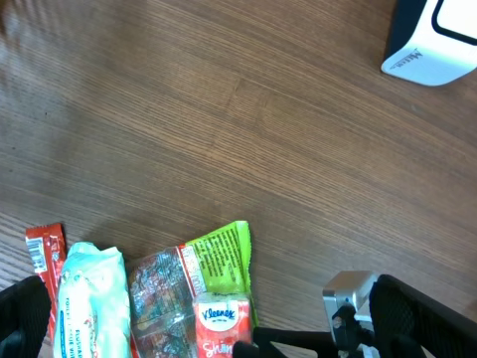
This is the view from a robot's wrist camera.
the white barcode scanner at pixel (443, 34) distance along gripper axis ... 28.4 cm
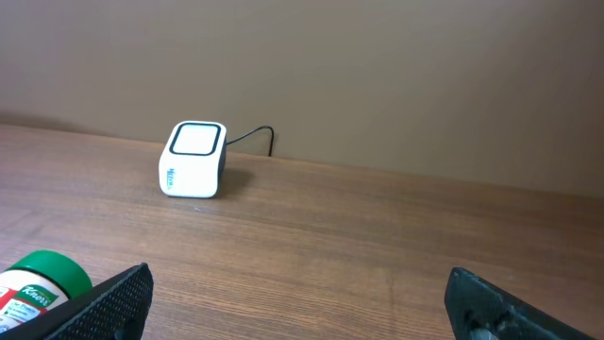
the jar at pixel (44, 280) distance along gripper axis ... 11.1 cm
